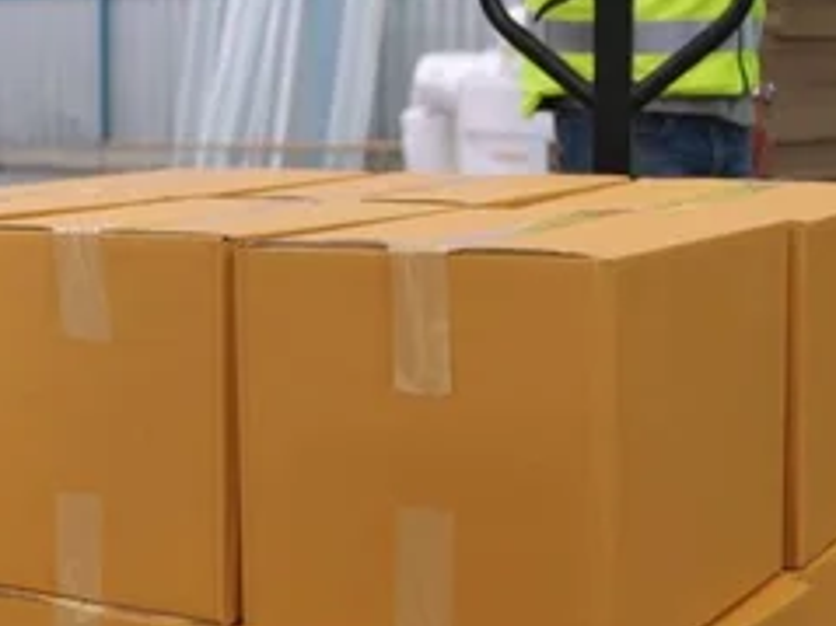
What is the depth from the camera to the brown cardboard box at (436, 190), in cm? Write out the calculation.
Edges: (296, 190), (601, 190)
Real size parallel to the image plane: about 32.3 cm
Apparent size = 601 - 296 = 305 px
Focal length: about 1970 px
Distance from the camera = focal length * real size / apparent size = 1970 * 32.3 / 305 = 208.6 cm
